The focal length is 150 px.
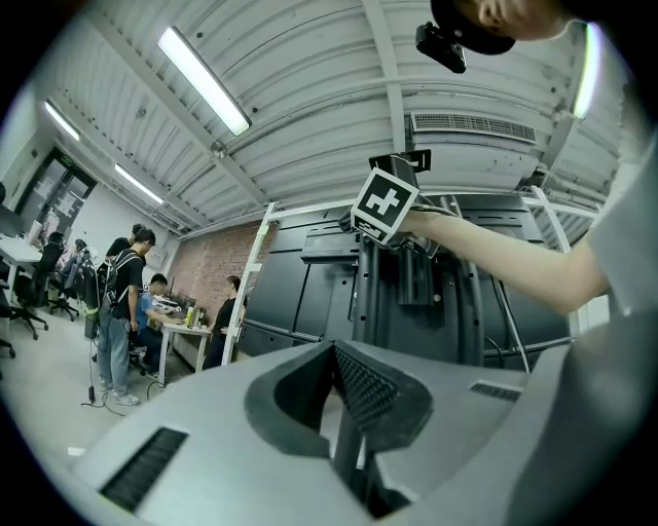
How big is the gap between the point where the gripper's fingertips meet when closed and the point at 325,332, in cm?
32.6

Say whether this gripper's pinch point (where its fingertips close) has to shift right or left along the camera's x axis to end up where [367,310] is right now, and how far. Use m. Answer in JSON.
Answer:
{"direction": "right", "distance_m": 0.067}

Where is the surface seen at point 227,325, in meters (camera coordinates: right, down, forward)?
(-1.075, 0.643, 1.415)

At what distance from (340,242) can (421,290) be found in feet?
0.816

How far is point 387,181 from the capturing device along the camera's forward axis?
17.1cm

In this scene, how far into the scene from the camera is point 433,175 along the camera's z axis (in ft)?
3.963

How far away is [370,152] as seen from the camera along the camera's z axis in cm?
143.5

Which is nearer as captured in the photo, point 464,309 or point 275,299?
point 464,309

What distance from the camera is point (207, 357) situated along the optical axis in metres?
1.263

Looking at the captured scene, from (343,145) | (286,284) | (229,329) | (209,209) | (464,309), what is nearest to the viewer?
(464,309)

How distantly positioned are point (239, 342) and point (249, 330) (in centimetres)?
7.1

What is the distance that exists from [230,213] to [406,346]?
3574 mm

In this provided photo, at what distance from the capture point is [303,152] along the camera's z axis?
5.135ft

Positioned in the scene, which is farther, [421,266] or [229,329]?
[229,329]

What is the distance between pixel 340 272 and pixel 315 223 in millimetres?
287

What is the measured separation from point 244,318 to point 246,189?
6.952 feet

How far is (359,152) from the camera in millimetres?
1465

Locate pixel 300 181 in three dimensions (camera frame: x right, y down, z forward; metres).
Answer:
(-0.394, -1.152, 1.974)

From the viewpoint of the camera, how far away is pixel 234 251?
2.252 metres

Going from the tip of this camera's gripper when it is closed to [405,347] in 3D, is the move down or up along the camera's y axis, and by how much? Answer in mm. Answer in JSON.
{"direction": "down", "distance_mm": 135}

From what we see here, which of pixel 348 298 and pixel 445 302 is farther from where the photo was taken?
pixel 348 298

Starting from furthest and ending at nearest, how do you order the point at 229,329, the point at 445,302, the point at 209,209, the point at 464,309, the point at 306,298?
the point at 209,209
the point at 229,329
the point at 306,298
the point at 445,302
the point at 464,309

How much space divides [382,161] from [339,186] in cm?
152.0

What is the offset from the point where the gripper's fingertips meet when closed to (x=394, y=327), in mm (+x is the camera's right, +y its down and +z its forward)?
(146, 96, 229)

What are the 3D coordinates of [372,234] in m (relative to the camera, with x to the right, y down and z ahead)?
(0.063, -0.044, 0.219)

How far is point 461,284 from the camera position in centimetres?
24.8

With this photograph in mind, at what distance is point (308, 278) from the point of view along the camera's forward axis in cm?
53.8
